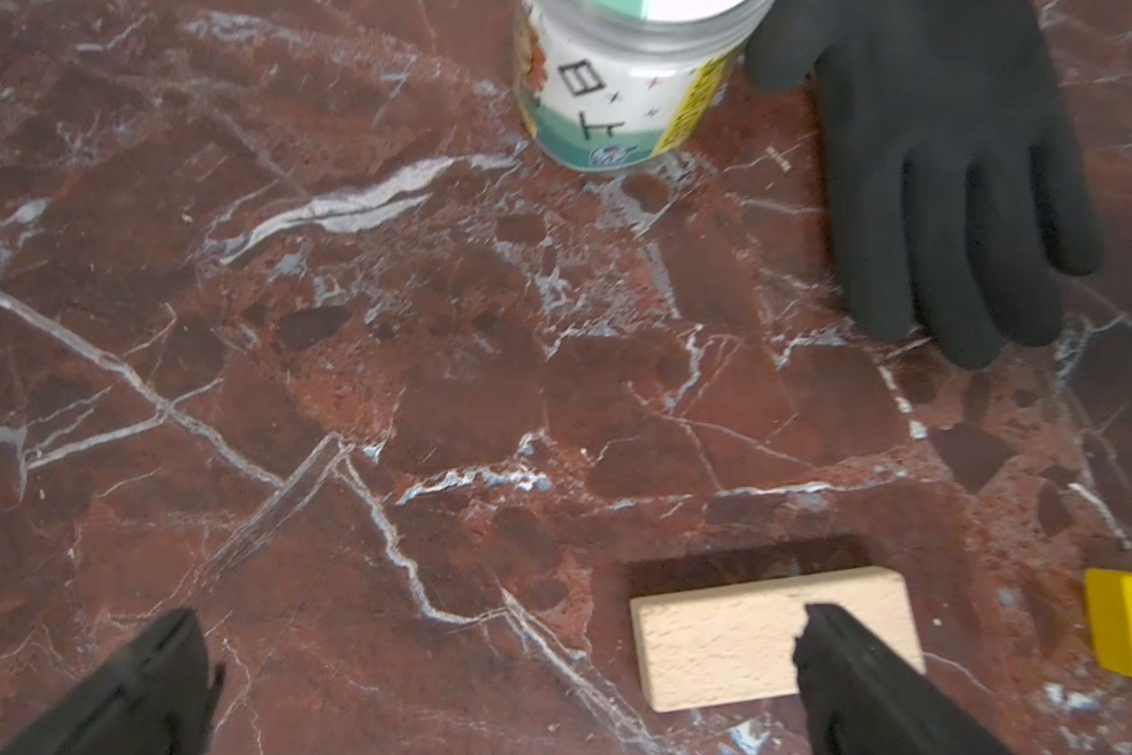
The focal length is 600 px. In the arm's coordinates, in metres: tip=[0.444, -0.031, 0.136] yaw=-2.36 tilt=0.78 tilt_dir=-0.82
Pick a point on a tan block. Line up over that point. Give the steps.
Tan block: at (724, 637)
Spot straight below the gripper: (491, 563)
Gap right in the image ~ 0.076 m
Gap up in the image ~ -0.020 m
Image right, in the arm's axes = (cos(yaw), sin(yaw)) = (cos(-2.36), sin(-2.36)) = (-0.710, -0.704)
Image up, in the arm's axes = (-sin(yaw), cos(yaw)) = (0.704, -0.710)
Move = gap right * image right + gap up * image up = 0.076 * (-0.710, -0.704) + (-0.020) * (0.704, -0.710) = (-0.068, -0.039) m
Target = tip + move = (0.444, -0.031) + (-0.068, -0.039) = (0.376, -0.070) m
Distance to move = sqrt((-0.068)**2 + (-0.039)**2) = 0.078 m
Lined up before moving (within 0.02 m)? 0.078 >= 0.02, so no
